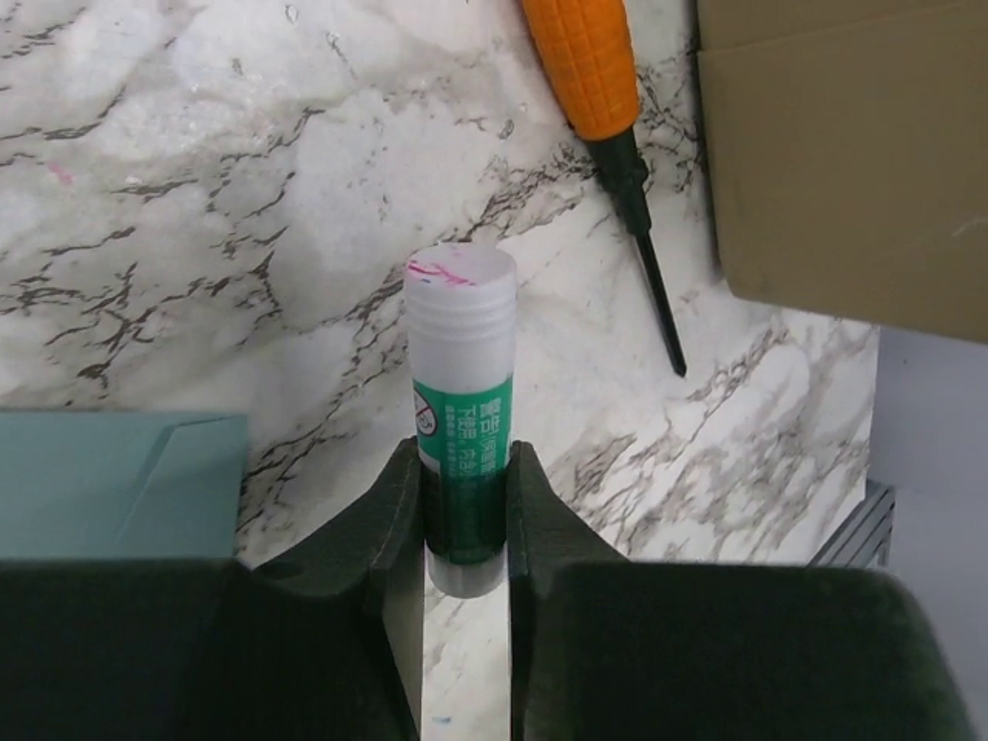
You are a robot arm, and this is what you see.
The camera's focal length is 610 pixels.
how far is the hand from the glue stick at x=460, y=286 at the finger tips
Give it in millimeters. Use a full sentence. From the end effector fingertips to the glue stick at x=460, y=286 it is 62 mm.
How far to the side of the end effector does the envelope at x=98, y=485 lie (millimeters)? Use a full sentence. Taken left-right from the claw, the envelope at x=98, y=485 is located 81 mm left.
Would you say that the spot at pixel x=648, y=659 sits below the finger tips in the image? Yes.
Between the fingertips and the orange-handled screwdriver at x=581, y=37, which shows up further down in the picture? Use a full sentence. In the picture, the fingertips appear further down.
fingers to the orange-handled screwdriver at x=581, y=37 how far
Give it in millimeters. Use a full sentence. The Euclidean distance from the gripper fingertips to the orange-handled screwdriver at x=581, y=37 is 121 mm.
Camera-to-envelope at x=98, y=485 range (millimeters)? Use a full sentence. The envelope at x=98, y=485 is at a depth of 131 mm.
